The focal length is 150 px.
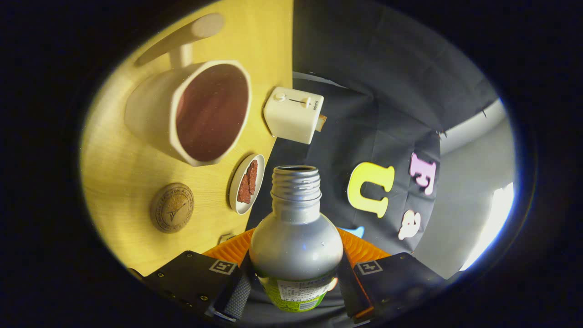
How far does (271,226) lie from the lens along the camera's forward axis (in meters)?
0.088

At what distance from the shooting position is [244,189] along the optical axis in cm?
38.1

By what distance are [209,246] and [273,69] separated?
1.939ft

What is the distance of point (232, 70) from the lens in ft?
0.265

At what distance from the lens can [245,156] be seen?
1.293ft

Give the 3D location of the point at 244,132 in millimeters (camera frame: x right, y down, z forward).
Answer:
(-126, -106, 344)

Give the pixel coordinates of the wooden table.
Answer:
(123, 182)

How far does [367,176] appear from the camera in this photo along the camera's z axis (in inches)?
29.08

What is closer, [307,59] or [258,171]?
[258,171]

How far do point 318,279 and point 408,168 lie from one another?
1.013 meters

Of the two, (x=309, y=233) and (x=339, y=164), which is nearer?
(x=309, y=233)

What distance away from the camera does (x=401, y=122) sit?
2.690 feet

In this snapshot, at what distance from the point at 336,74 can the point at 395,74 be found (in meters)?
0.380

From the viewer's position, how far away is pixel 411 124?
0.827 m

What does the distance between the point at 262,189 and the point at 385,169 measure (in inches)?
27.13

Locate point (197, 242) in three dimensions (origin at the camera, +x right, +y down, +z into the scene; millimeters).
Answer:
(-194, 166, 216)

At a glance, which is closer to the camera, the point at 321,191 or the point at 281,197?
the point at 281,197

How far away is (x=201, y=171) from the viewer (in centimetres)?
21.4
